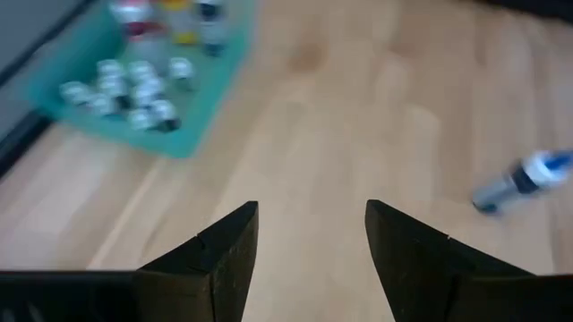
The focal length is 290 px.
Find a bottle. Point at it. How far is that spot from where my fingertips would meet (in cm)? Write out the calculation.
Where the fingertips would meet: pixel (315, 214), depth ≈ 11.0 cm
Bottle: pixel (540, 173), depth ≈ 26.9 cm
Forward = object depth - fingertip depth = 26.9 - 11.0 = 15.9 cm
Right of the fingertips ≈ 22.6 cm
Down from the fingertips ≈ -1.0 cm
Straight-line distance = sqrt(forward^2 + right^2 + down^2) = sqrt(15.9^2 + 22.6^2 + (-1.0)^2) = 27.7 cm
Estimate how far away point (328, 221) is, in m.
0.327
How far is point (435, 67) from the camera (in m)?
0.459
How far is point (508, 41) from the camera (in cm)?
50.3
